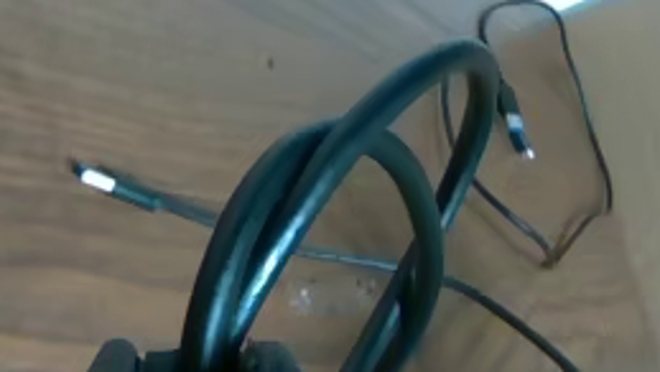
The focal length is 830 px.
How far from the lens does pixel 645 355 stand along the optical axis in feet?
2.569

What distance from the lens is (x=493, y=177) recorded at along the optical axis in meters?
0.625

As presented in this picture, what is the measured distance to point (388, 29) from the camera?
561 millimetres

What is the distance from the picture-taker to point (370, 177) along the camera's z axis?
0.479m

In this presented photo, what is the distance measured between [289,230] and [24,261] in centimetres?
19.3

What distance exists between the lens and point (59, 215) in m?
0.283

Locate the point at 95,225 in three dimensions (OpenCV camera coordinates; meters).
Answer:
(-0.086, 0.015, 0.296)

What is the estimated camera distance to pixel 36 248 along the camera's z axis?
27.1 centimetres

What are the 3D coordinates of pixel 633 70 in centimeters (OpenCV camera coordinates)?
(29.6, -11.8, 86.9)

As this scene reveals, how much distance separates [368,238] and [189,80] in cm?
14.1

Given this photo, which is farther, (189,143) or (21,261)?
(189,143)

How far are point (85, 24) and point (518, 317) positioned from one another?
37.0 centimetres

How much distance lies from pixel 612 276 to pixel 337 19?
16.05 inches

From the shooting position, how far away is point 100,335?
11.22 inches

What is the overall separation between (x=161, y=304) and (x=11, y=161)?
8.0 cm

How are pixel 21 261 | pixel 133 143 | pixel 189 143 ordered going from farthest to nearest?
pixel 189 143, pixel 133 143, pixel 21 261

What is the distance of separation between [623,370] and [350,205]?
0.373m

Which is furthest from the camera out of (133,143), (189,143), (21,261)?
(189,143)

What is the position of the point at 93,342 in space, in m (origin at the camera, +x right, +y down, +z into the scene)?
(-0.082, 0.054, 0.281)

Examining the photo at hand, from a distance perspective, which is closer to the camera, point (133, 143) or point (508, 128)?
point (133, 143)

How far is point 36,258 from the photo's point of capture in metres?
0.270

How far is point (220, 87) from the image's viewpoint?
38.4cm
